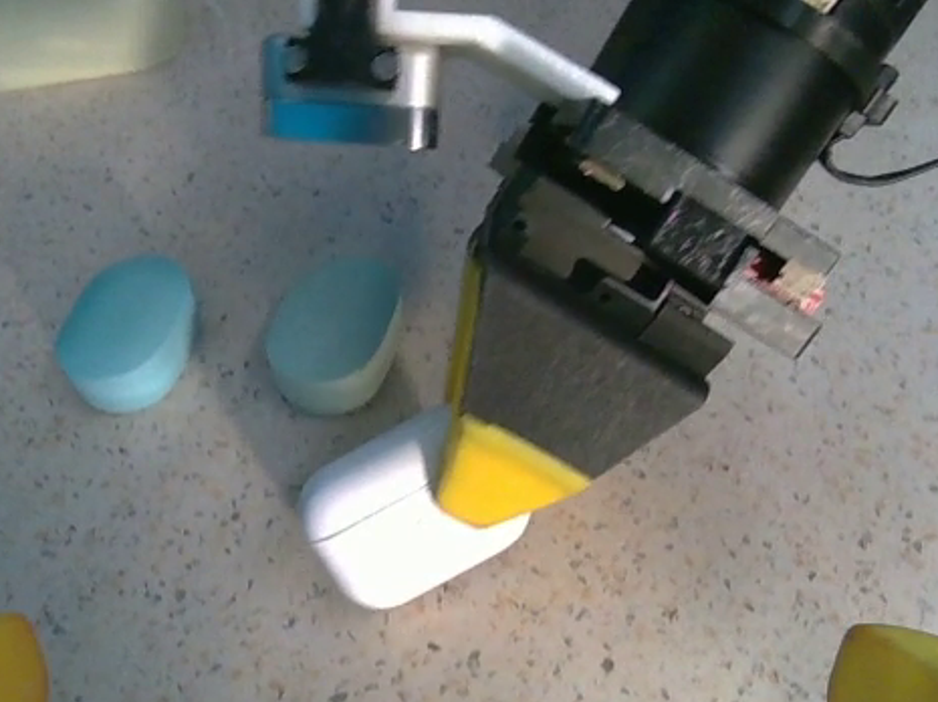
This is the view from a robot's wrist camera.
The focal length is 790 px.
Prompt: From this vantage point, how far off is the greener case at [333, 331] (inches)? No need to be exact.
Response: 10 inches.

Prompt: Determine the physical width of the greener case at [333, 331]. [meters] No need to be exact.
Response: 0.04 meters.

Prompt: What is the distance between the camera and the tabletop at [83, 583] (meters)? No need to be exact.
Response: 0.24 meters.

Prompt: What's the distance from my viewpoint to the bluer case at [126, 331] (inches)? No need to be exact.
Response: 10 inches.

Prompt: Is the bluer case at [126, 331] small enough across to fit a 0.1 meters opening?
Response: Yes.

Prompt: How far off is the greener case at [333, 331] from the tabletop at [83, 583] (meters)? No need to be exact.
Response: 0.11 meters.

